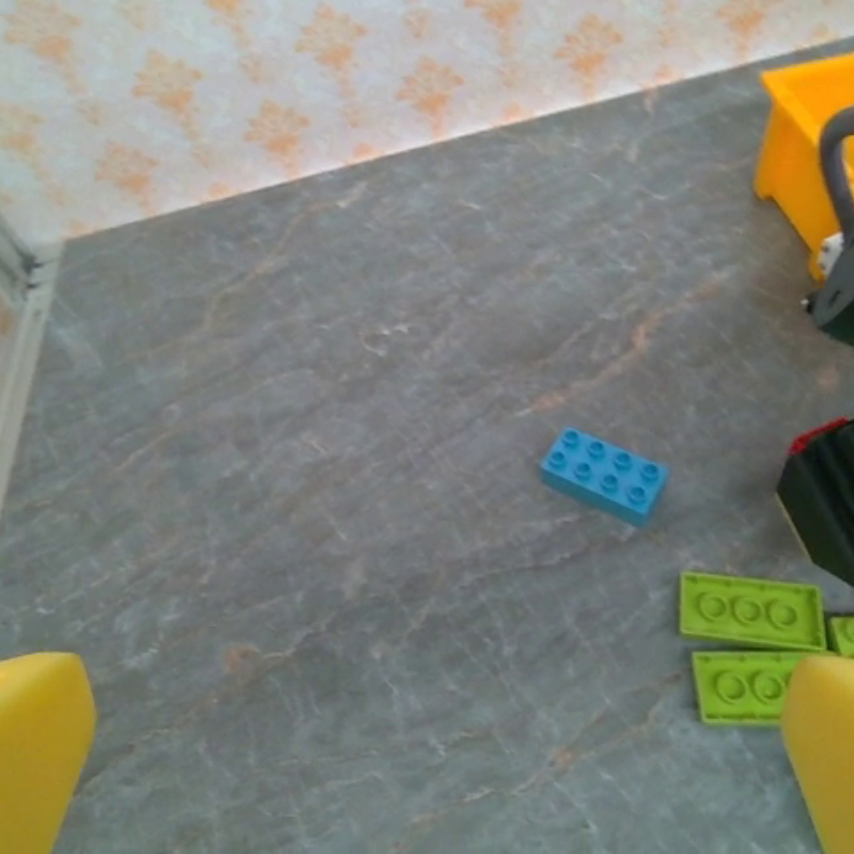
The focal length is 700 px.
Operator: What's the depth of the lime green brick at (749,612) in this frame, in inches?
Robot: ~13.5in.
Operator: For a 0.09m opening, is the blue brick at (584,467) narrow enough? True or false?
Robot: True.
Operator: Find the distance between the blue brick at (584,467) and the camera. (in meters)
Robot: ~0.391m.
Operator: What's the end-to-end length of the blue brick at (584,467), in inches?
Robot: ~2.5in.
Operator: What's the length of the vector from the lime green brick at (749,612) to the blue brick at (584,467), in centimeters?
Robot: ~11.1cm.
